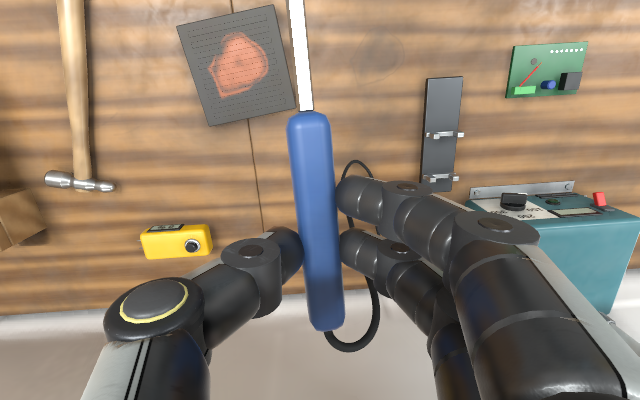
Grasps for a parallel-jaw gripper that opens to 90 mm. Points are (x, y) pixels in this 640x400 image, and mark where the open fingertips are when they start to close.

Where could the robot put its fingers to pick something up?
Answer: [[173, 220], [183, 257]]

